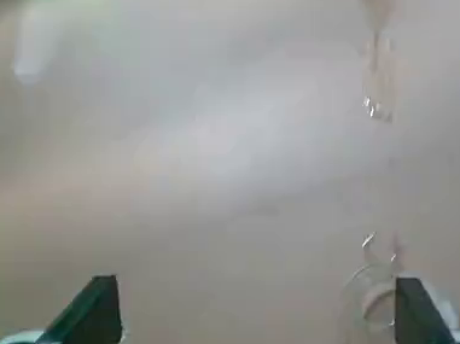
| left/right shift for the conical flask @ (x=377, y=316) | 8 cm right |
| Vertical end effector aim correction toward the conical flask @ (x=377, y=316) (wrist cam) | down |
| forward TCP travel left to the conical flask @ (x=377, y=316) | 21 cm |
